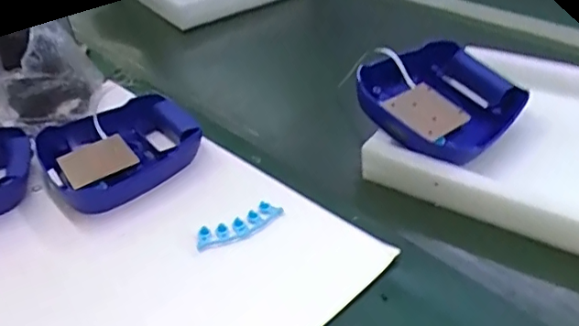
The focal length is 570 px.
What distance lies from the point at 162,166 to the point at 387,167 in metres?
0.251

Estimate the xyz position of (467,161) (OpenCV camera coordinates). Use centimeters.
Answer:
(19.1, -0.1, 61.5)

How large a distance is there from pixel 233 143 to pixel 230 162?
0.083ft

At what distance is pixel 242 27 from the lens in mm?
1159

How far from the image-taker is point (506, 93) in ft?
2.237

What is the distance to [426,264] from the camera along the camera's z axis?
54.1 centimetres

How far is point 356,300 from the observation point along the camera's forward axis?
50.8 cm

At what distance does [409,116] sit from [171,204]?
0.289 m

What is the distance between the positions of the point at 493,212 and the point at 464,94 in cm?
17.5

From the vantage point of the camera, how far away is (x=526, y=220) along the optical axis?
1.860ft

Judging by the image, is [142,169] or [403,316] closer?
[403,316]

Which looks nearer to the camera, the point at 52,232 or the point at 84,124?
the point at 52,232

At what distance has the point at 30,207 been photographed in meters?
0.629

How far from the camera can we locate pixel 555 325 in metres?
0.477

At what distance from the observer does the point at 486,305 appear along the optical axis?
0.497m

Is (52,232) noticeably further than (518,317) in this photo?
Yes

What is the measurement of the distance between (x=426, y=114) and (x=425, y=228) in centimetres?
13.2

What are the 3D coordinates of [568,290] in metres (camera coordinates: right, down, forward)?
(0.254, 0.116, 0.520)

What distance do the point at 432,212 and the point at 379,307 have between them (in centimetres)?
15.5

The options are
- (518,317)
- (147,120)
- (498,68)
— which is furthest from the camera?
(147,120)

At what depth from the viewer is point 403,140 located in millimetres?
620

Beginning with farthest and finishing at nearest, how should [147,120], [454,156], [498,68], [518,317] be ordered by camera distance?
[147,120] > [498,68] > [454,156] > [518,317]

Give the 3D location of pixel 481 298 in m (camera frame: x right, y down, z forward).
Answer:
(0.170, 0.119, 0.506)
